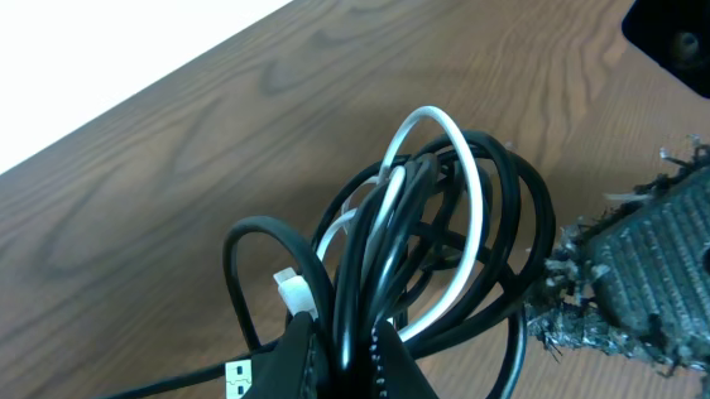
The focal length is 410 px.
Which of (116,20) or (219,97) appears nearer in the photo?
(116,20)

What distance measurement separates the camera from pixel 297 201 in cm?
32.9

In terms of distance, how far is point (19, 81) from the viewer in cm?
29.8

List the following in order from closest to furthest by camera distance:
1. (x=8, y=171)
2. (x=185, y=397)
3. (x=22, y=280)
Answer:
(x=185, y=397), (x=22, y=280), (x=8, y=171)

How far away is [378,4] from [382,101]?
0.18 m

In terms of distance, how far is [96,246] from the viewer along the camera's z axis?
29.1 cm

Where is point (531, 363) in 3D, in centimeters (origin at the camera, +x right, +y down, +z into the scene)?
(11.5, 10.7, 27.1)

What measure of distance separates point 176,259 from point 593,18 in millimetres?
559

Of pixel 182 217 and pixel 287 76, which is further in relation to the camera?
pixel 287 76

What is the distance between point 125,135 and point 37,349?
0.18 metres

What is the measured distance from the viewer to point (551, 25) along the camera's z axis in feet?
1.66

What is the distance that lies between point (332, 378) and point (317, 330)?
0.036 feet

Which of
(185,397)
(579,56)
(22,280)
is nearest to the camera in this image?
(185,397)

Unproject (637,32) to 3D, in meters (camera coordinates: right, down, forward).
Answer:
(0.098, -0.058, 0.144)

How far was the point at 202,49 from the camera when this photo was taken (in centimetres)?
42.3

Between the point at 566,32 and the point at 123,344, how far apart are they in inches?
21.89

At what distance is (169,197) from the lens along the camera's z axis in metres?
0.32

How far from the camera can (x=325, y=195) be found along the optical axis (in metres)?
0.34

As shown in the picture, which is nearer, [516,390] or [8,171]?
[516,390]

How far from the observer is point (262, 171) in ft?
1.12

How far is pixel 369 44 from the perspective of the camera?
0.46 m

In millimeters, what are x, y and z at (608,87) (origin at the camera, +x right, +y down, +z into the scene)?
(271, -120, 445)

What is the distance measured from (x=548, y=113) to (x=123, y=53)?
1.328 feet
